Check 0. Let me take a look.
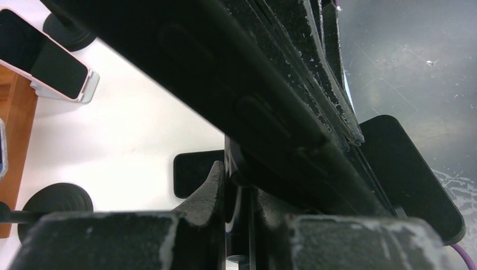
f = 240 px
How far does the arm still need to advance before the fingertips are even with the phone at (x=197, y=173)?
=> 12.9 centimeters
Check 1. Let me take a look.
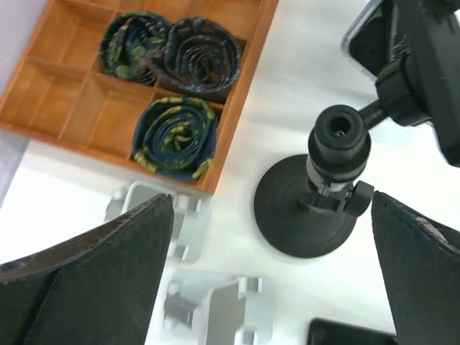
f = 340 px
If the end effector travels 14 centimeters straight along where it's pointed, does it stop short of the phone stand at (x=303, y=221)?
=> no
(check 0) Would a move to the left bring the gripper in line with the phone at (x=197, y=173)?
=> yes
